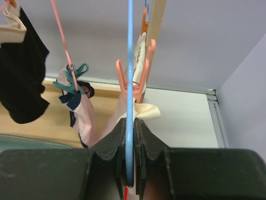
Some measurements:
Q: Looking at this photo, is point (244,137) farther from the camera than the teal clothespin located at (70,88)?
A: Yes.
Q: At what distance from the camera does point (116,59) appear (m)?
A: 0.622 m.
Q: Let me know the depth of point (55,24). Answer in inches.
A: 20.6 in.
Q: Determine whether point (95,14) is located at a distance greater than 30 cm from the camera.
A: Yes.
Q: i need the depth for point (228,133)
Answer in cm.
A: 62.5 cm.
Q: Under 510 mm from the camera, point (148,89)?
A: No.
